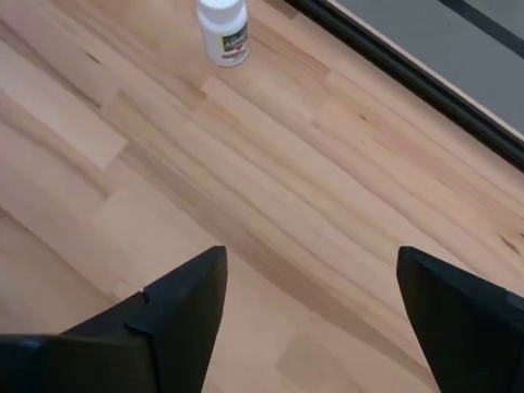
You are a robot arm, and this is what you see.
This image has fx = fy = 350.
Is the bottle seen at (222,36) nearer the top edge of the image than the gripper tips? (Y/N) Y
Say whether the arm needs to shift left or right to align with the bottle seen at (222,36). left
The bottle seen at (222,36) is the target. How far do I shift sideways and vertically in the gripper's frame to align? left: 0.075 meters, up: 0.085 meters
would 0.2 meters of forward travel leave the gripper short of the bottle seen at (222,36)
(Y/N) Y
